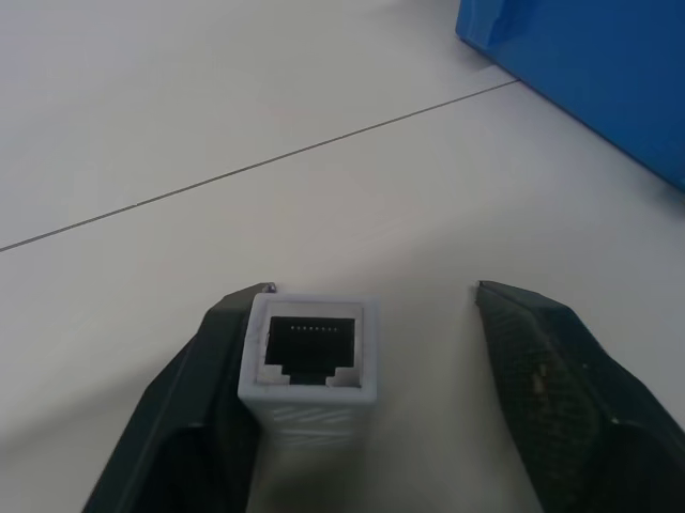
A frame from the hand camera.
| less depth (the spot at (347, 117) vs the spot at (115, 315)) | the spot at (115, 315) |
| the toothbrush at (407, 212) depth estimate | not in view |
